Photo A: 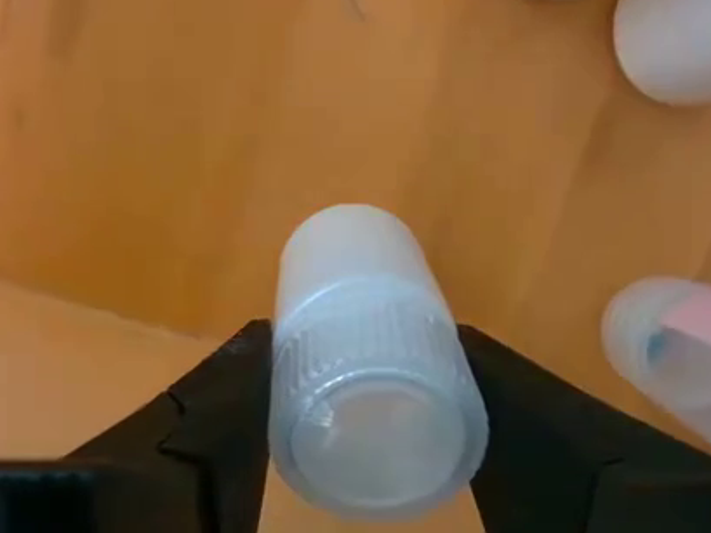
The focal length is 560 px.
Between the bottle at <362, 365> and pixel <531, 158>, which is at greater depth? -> pixel <531, 158>
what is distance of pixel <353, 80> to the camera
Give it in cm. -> 14.5
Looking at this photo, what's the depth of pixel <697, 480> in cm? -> 5.0
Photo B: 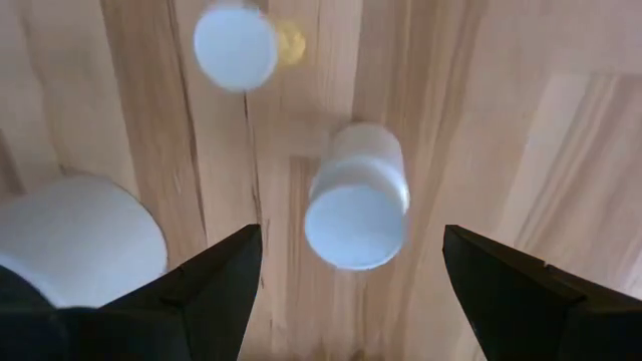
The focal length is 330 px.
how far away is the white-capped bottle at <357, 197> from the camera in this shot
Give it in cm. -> 10.7
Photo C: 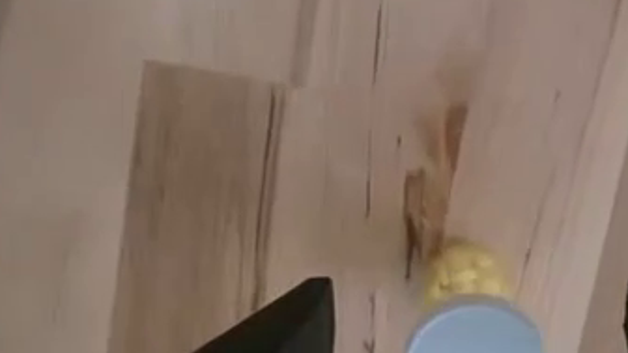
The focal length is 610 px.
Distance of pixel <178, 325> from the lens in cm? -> 18.1
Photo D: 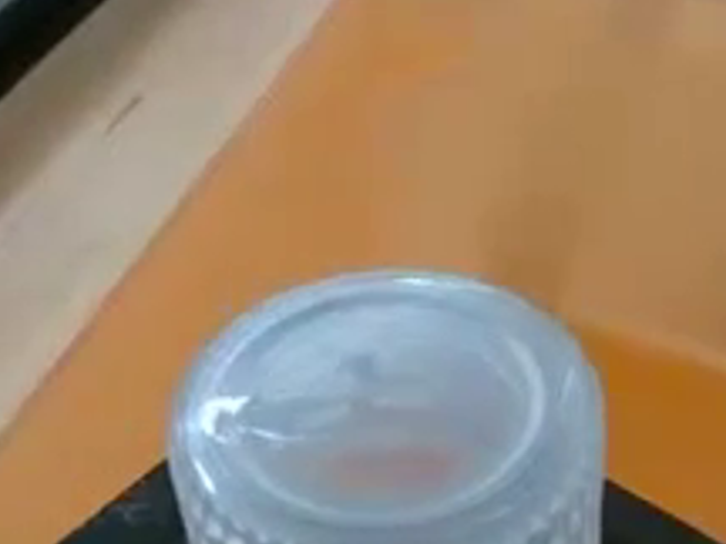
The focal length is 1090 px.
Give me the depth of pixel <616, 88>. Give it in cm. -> 18.2
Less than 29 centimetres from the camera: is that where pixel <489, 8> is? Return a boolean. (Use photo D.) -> True
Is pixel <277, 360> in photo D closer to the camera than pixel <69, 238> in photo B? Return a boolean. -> True
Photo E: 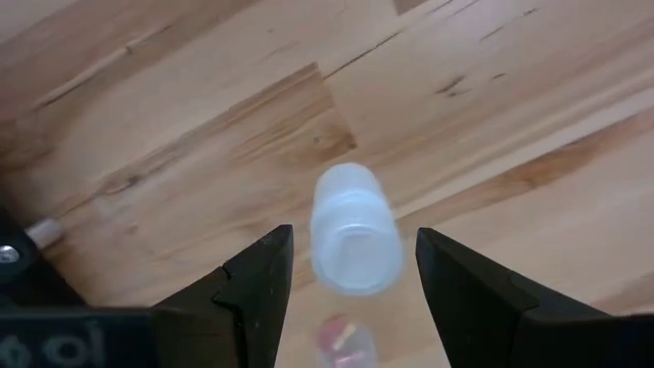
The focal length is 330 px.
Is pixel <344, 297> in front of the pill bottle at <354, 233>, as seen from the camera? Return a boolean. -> False
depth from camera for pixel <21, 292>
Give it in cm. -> 17.3
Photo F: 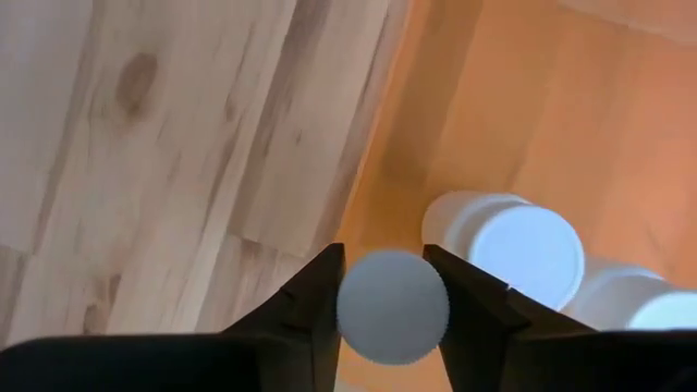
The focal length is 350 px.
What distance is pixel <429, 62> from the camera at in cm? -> 17.2
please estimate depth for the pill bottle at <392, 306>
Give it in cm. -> 7.8
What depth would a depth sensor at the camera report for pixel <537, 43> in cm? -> 17.1
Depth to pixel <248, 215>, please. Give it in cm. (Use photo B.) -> 20.1
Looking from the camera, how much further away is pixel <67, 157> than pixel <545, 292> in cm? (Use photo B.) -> 13.9
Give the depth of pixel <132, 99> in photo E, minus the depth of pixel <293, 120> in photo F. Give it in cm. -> -2.4
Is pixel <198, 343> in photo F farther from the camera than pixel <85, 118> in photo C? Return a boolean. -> False
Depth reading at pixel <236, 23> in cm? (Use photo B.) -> 9.9
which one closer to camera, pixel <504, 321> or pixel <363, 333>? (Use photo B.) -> pixel <504, 321>
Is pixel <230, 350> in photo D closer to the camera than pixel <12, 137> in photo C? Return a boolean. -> True
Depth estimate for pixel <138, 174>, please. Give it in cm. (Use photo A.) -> 14.5
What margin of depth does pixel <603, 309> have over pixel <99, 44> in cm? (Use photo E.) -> 5.9
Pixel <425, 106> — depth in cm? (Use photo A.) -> 14.8
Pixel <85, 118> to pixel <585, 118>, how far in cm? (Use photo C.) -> 13.7
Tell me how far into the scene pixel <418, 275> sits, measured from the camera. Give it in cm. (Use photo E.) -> 19.0
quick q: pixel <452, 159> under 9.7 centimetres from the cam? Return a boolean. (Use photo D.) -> False
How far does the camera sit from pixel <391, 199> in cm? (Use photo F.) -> 17.5
